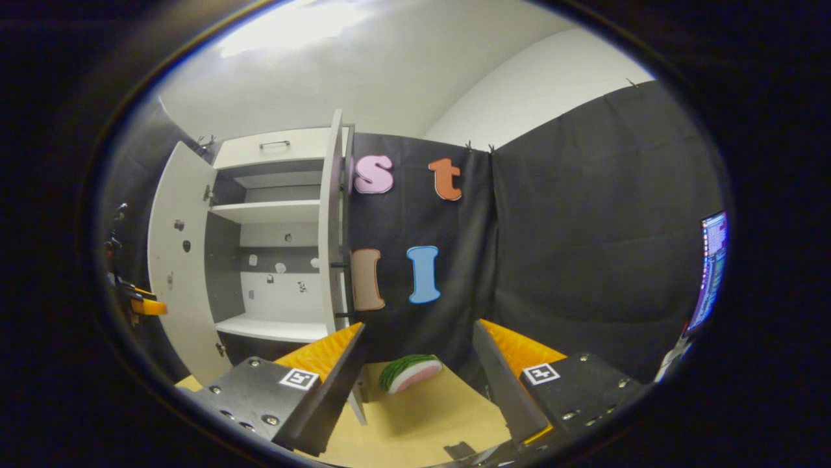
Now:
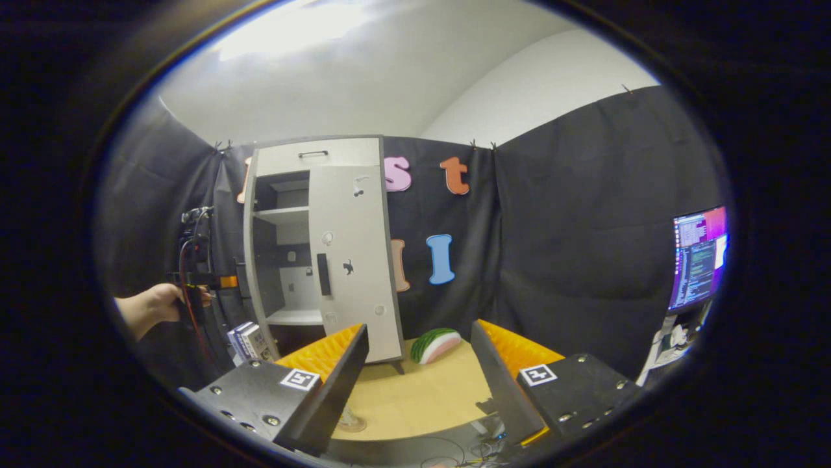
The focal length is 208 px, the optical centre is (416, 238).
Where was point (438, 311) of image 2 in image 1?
[418, 334]
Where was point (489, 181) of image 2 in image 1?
[485, 187]
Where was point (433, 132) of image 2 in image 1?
[430, 139]
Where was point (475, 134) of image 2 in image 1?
[472, 137]
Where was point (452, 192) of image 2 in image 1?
[441, 197]
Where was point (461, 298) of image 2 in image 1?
[446, 320]
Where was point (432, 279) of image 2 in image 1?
[413, 298]
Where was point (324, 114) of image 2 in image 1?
[319, 116]
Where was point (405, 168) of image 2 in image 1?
[387, 167]
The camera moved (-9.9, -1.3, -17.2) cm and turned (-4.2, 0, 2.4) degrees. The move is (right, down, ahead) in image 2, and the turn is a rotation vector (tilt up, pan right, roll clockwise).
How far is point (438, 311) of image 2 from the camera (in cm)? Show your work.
Same point in image 1: (418, 334)
Lens distortion: too large to triangulate
Estimated depth ≈ 117.4 cm
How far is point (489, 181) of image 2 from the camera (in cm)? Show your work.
Same point in image 1: (485, 187)
Lens distortion: too large to triangulate
Estimated depth ≈ 131.8 cm
